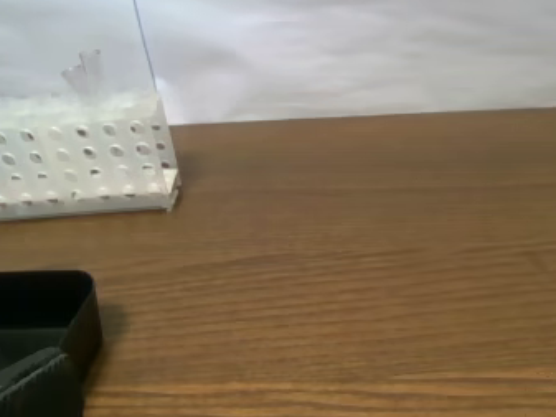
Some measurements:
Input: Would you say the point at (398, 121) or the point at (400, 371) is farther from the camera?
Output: the point at (398, 121)
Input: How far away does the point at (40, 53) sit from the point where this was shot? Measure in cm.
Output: 62.7 centimeters
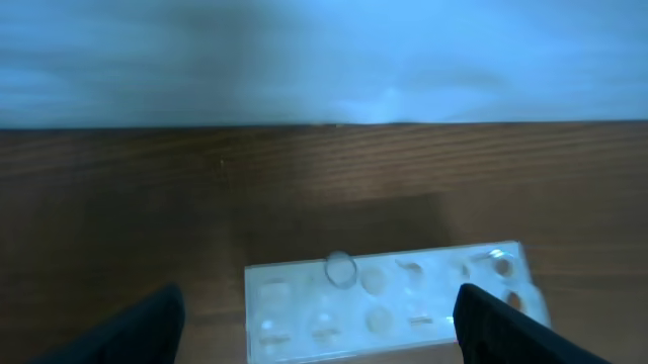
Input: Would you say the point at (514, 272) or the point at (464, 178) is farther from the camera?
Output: the point at (464, 178)
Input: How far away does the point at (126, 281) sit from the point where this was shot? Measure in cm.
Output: 26.1 centimeters
